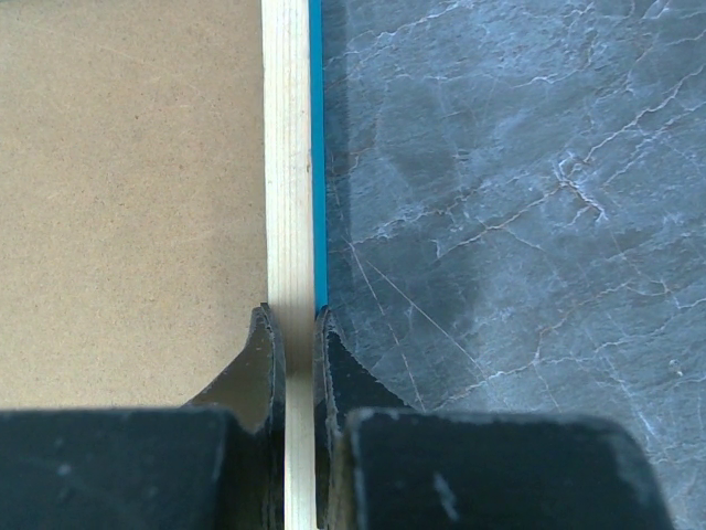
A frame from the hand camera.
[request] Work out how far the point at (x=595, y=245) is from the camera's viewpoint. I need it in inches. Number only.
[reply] 5.9
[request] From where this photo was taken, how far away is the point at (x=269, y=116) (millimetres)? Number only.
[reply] 142
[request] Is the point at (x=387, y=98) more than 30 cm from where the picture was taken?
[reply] No.
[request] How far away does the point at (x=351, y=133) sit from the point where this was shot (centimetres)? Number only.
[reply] 15.9
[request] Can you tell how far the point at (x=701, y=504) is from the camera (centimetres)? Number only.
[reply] 14.7
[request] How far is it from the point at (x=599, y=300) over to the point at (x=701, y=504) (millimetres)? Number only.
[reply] 64
